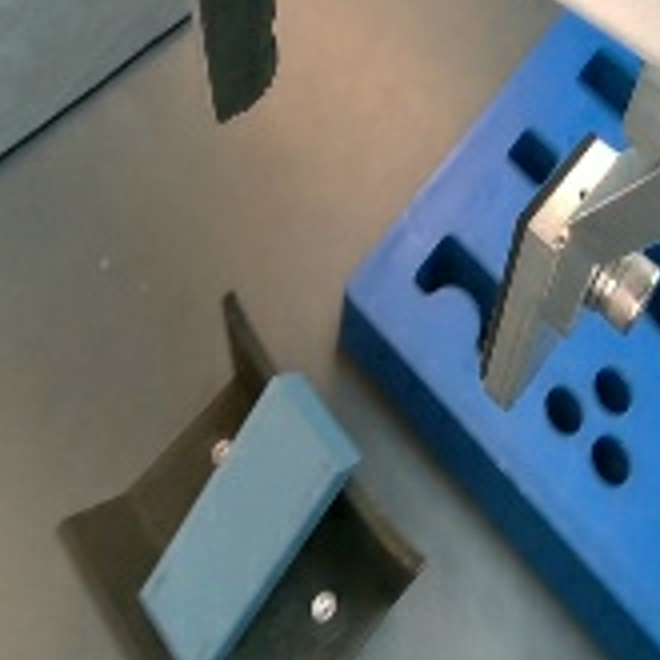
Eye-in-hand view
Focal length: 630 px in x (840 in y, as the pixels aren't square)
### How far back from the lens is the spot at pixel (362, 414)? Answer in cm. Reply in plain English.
Roughly 33.7 cm.

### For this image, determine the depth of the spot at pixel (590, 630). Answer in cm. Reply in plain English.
Roughly 30.1 cm from the viewpoint.

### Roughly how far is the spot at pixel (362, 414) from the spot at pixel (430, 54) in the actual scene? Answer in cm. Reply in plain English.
Close to 20.1 cm.

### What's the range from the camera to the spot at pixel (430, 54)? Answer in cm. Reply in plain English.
It's roughly 42.2 cm from the lens.

